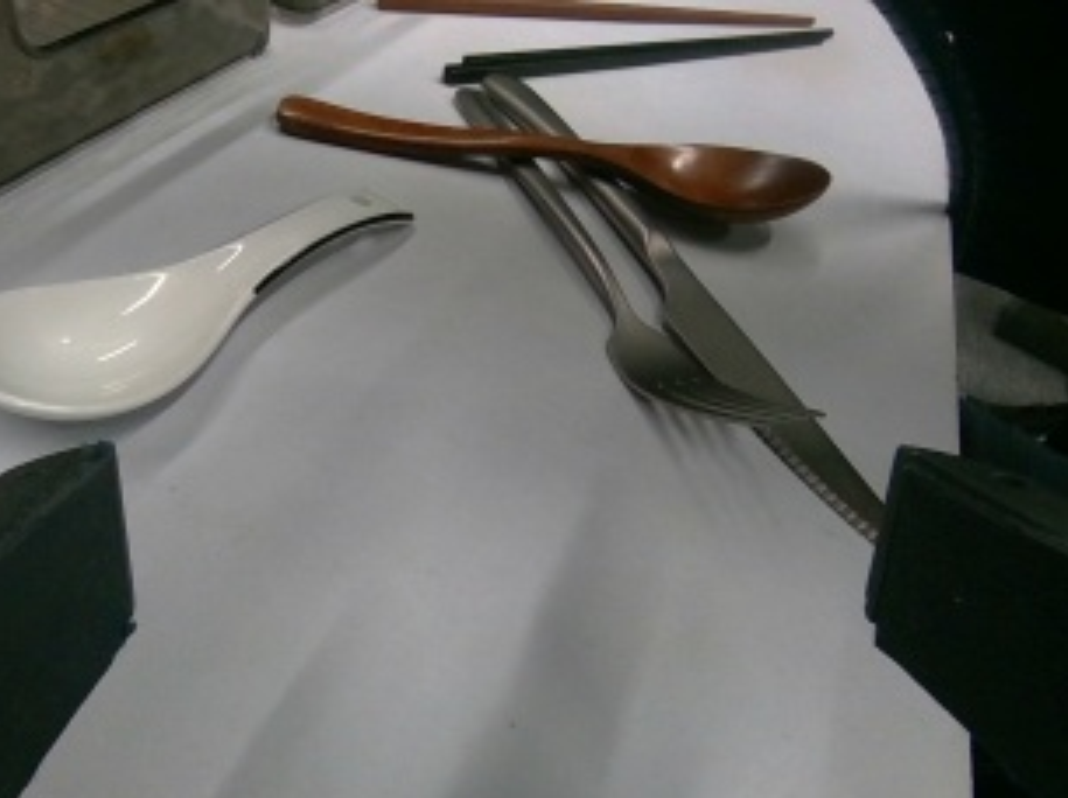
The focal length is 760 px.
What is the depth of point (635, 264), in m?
0.23
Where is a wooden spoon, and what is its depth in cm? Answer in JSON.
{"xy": [744, 183], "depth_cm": 25.3}
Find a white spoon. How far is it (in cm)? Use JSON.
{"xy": [71, 351], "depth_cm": 16.2}
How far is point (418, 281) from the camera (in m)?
0.21
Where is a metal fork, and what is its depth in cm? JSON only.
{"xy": [660, 369], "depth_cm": 20.3}
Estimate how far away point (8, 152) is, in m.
0.20
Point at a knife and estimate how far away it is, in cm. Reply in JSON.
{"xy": [695, 320], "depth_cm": 21.8}
